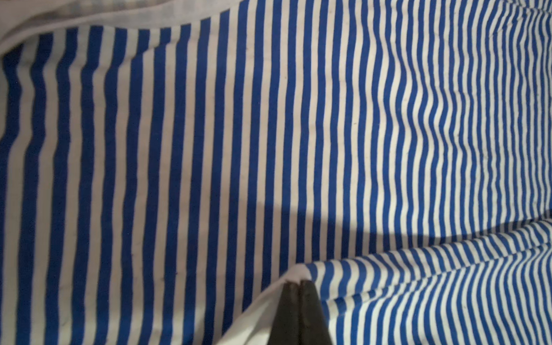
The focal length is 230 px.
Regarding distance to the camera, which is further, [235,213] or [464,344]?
[464,344]

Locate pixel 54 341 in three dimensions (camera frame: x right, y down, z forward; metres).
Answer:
(-0.089, 0.064, 0.105)

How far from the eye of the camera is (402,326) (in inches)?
5.58

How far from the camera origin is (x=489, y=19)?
165 mm

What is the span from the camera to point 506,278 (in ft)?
0.53

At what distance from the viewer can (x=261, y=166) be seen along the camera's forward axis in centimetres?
12.3

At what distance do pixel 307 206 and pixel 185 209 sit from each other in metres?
0.06

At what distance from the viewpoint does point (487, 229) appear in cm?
16.0

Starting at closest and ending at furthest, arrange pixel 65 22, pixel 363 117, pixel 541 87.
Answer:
pixel 65 22 < pixel 363 117 < pixel 541 87

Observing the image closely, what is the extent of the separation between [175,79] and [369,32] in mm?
116

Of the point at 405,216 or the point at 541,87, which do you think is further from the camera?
the point at 541,87

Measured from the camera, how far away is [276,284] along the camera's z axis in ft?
0.36

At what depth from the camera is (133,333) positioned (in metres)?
0.11

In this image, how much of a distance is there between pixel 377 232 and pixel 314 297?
0.07m

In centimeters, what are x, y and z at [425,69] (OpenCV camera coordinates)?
(10.3, -6.6, 14.9)

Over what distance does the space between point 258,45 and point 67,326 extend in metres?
0.14

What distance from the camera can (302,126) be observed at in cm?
12.9

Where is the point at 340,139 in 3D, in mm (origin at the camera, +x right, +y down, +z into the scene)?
(38, -18, 134)

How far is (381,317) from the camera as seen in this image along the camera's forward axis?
13.7 centimetres

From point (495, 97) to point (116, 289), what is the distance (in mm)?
265

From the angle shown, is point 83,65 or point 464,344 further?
point 464,344

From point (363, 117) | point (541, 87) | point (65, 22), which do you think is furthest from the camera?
point (541, 87)

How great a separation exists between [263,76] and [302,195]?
64mm
